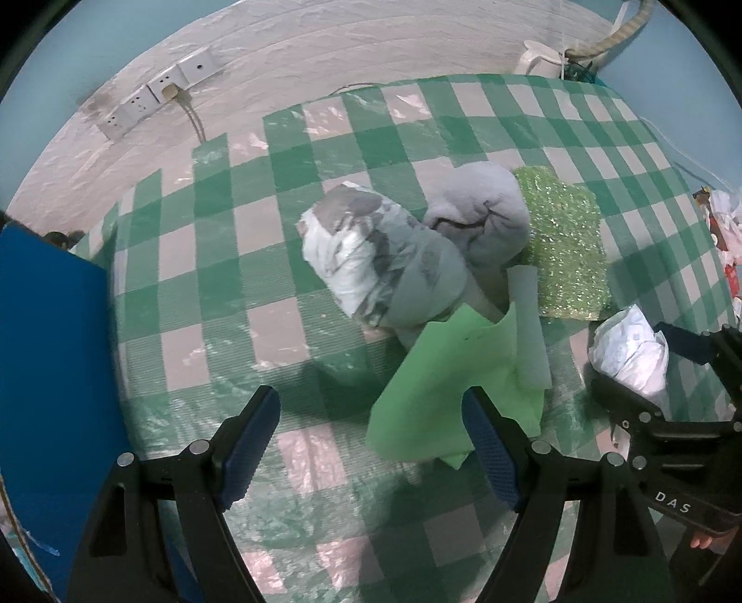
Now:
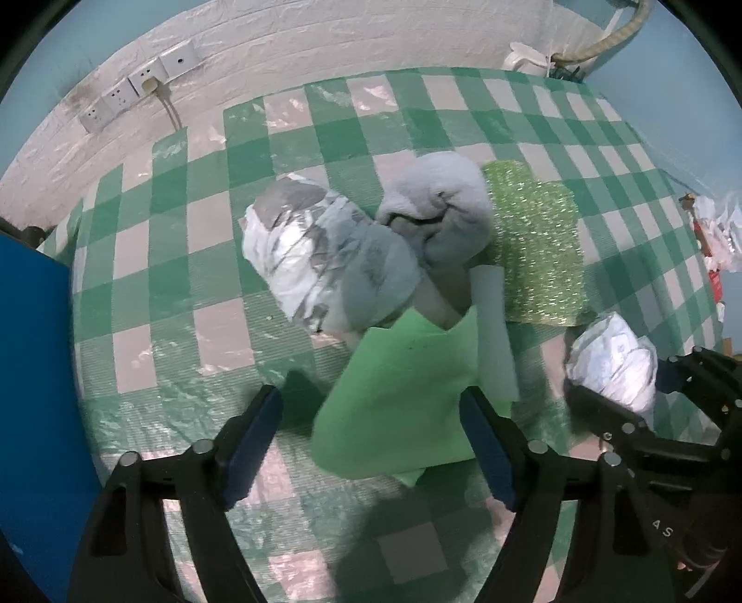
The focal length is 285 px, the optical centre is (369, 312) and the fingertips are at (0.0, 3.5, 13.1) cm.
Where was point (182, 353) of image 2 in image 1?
[237, 351]
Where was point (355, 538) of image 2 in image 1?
[401, 522]
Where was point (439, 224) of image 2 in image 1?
[481, 228]
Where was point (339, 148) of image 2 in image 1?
[379, 155]
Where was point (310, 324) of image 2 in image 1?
[370, 320]
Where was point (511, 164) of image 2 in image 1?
[538, 169]
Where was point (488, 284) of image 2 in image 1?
[524, 282]
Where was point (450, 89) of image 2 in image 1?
[478, 96]
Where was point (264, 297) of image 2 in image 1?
[318, 296]
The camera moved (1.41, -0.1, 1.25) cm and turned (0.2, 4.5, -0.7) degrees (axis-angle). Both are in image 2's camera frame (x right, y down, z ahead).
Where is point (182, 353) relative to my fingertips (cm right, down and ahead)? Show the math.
In image 1: (237, 351)
Lens distortion: too large to triangulate
Estimated depth: about 12.7 cm
Right of the camera: about -9.9 cm
Down from the camera: about 2.2 cm
From the fingertips = (right, down, depth) - fingertips = (-9.9, 2.2, 12.7) - (0.0, 3.5, 13.1) = (-9.9, -1.3, -0.4) cm
Would closing now pinch that exact spot? no
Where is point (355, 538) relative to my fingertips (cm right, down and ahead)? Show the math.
In image 1: (401, 522)
Lens distortion: too large to triangulate
Estimated depth: about 11.2 cm
Right of the camera: about -0.7 cm
Down from the camera: about 11.5 cm
From the fingertips = (right, down, depth) - fingertips = (-0.7, 11.5, 11.2) - (0.0, 3.5, 13.1) = (-0.7, 8.0, -1.9) cm
Would closing now pinch that exact spot? no
